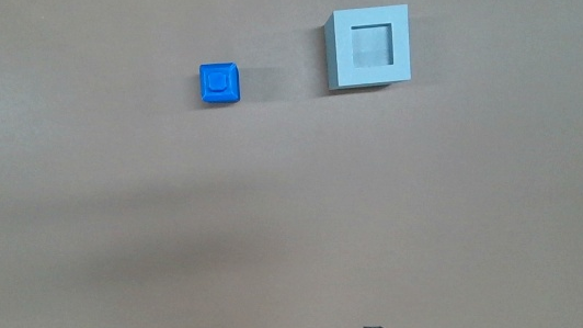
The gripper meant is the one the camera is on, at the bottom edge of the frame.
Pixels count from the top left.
Q: Up or down, and how much, to bring the fingers in line with the small bright blue block at (217, 78) in the wrist camera picture?
A: up 13.1cm
Q: Left or right of the claw is the small bright blue block at (217, 78)?
A: left
Q: So how far away from us is the small bright blue block at (217, 78) in this picture?
A: 52.0cm
